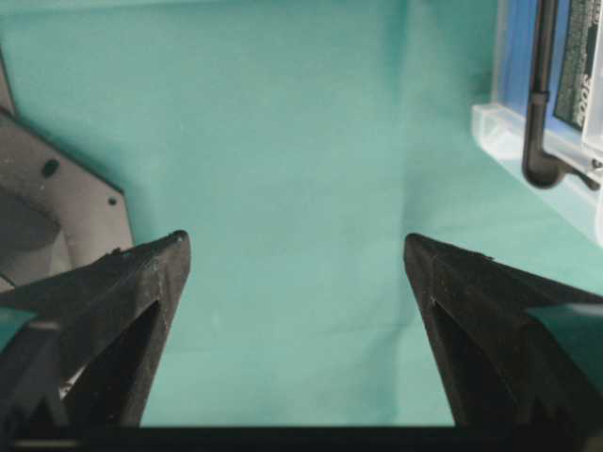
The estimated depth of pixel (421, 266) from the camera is 14.8 cm.
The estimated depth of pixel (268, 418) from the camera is 49.1 cm.
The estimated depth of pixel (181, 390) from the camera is 46.6 cm.
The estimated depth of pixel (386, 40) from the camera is 37.5 cm.
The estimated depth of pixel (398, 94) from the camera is 39.0 cm.
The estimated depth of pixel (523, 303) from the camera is 10.4 cm.
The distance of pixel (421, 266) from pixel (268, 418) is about 37.8 cm.
